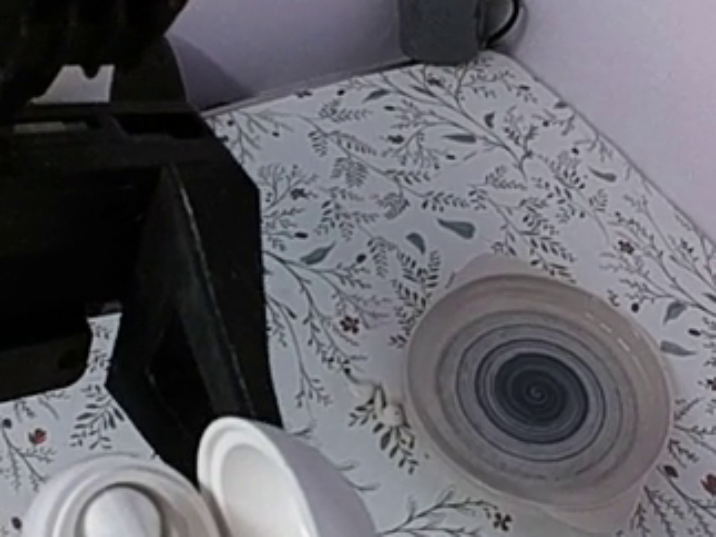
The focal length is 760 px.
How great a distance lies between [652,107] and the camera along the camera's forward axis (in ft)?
2.116

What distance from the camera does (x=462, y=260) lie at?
57.6cm

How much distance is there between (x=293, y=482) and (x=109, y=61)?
0.084 meters

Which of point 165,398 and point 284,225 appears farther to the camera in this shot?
point 284,225

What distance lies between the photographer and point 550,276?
541 millimetres

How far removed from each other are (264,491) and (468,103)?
0.672 meters

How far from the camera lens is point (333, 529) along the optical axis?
3.12 inches

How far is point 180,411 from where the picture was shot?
0.541 feet

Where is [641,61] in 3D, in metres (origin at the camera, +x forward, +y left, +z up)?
(0.637, -0.252, 0.193)

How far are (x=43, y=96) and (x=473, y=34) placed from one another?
0.649m

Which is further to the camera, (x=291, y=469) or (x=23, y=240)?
(x=23, y=240)

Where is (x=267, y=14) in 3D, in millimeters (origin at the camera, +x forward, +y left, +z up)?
(716, 91, 250)

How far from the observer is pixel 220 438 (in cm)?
9.2

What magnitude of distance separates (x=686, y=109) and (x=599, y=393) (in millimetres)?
285

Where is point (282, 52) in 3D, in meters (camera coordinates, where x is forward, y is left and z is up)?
(0.757, 0.079, 0.222)

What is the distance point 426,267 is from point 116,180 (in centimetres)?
43.3

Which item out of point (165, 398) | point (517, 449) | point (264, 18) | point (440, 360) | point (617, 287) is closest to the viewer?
point (165, 398)

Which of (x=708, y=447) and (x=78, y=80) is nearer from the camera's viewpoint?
(x=78, y=80)

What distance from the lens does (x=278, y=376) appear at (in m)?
0.493

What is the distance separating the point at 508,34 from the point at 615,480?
514 millimetres

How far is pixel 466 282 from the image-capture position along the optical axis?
52.7cm

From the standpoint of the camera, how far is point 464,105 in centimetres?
71.7

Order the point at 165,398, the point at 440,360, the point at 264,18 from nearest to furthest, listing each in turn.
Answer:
1. the point at 165,398
2. the point at 440,360
3. the point at 264,18
